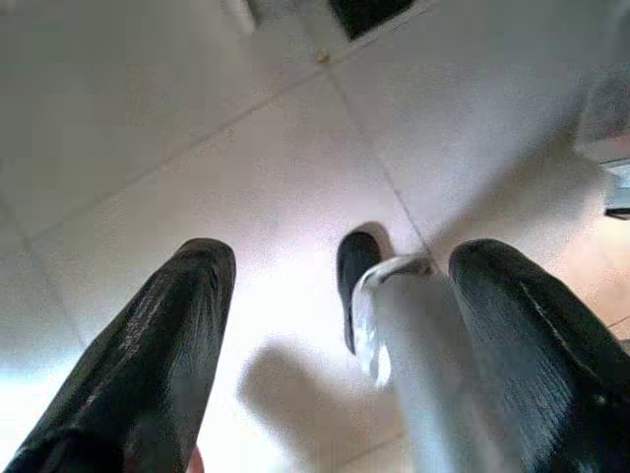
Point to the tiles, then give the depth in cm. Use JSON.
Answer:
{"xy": [245, 148], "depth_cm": 63.1}

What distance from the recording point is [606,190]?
62.3 centimetres

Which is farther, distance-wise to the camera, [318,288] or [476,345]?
[318,288]

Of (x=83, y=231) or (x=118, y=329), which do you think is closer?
(x=118, y=329)

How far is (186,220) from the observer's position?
0.637 m

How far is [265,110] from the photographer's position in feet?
2.061

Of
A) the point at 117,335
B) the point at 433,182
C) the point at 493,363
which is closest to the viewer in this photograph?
the point at 117,335

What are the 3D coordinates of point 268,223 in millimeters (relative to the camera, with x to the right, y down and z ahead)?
(-79, -15, 637)

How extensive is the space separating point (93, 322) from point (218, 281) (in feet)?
2.199

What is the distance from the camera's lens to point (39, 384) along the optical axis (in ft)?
2.144

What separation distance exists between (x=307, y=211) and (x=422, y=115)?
234 mm

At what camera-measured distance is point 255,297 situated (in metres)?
0.642

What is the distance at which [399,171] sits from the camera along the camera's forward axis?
0.629 m

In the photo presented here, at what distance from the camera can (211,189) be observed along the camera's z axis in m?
0.635

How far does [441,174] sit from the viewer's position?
627mm

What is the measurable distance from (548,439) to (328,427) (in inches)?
25.41

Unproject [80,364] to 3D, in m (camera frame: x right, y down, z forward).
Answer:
(-0.036, 0.020, 0.060)

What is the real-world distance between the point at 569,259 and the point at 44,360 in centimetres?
86.8
